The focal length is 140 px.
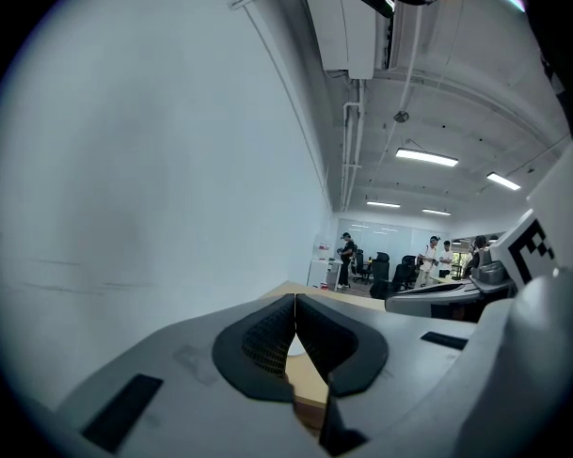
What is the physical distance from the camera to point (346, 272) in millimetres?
3327

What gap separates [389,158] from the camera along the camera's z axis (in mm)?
2527

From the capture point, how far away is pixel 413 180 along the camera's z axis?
9.551 ft

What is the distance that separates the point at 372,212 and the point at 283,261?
152.80 inches

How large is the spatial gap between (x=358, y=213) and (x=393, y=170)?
5.199 ft

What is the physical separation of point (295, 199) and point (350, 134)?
1.322m

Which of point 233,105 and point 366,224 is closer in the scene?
point 233,105

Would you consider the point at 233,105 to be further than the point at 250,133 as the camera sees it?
No

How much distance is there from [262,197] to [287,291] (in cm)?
69.2

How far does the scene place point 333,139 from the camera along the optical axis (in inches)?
91.91

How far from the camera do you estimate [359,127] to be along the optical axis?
4.703 feet

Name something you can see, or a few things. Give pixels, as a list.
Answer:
- table [303,380]

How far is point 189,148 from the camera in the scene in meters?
0.322

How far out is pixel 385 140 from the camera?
2113mm

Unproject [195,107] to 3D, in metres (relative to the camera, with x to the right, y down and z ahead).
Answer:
(-0.266, -0.348, 0.292)

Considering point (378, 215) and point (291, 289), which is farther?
point (378, 215)

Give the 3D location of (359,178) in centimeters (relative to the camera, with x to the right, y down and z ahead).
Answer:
(210.8, -146.3, 367.1)

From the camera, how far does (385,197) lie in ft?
12.392
